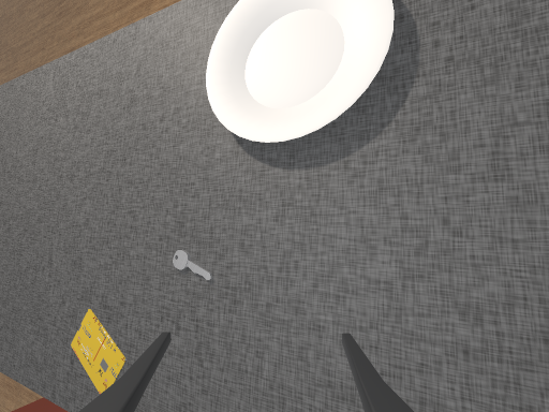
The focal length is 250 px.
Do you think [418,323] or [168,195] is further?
[168,195]

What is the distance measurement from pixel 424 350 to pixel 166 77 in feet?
1.21

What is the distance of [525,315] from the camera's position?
0.14 meters

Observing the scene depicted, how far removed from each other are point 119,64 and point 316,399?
455 millimetres

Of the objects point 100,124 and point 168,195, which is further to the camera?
point 100,124

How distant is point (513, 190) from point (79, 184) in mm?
463

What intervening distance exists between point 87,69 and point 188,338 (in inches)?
16.72

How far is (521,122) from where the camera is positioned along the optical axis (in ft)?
0.51

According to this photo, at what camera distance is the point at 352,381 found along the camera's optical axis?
174 mm

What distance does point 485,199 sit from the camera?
6.25 inches

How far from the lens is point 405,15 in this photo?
0.20 metres

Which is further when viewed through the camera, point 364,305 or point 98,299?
point 98,299

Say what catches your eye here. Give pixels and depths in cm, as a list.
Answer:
- plate (294, 63): 22.8 cm
- card (98, 352): 28.3 cm
- key (186, 262): 24.6 cm

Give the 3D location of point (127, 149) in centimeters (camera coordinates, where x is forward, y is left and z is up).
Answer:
(31.7, 18.7, 7.2)

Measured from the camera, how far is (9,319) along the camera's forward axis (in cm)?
37.4

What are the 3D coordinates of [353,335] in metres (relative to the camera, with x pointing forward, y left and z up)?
(0.178, -0.056, -0.092)

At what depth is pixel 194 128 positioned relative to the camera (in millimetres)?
273

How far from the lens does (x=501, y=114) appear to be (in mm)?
162
